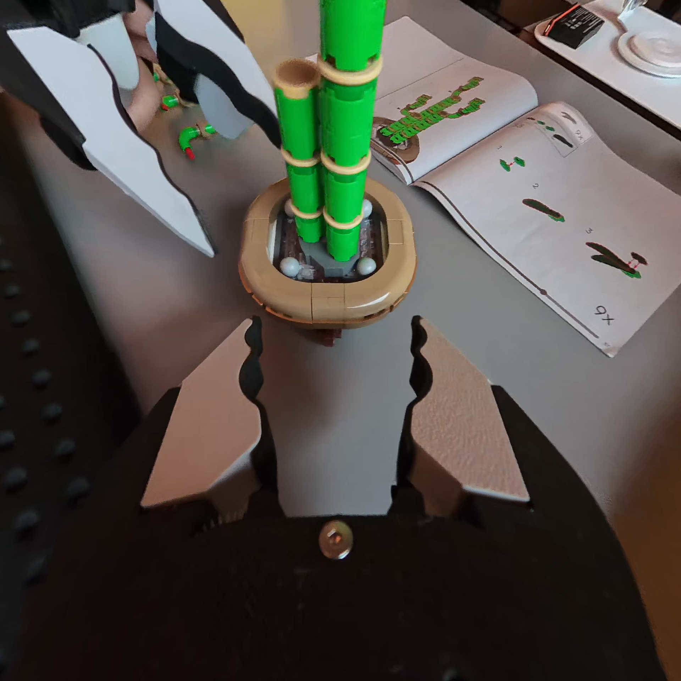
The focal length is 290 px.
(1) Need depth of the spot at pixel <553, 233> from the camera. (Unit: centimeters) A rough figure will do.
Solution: 22 cm
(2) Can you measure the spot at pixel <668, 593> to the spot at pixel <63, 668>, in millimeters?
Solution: 240 mm
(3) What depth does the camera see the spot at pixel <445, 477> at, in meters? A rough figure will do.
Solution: 0.06 m
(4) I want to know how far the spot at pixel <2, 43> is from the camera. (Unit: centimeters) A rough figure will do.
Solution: 11 cm
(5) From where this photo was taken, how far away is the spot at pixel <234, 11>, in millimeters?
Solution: 329 mm
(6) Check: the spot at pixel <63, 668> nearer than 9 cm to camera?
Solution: yep
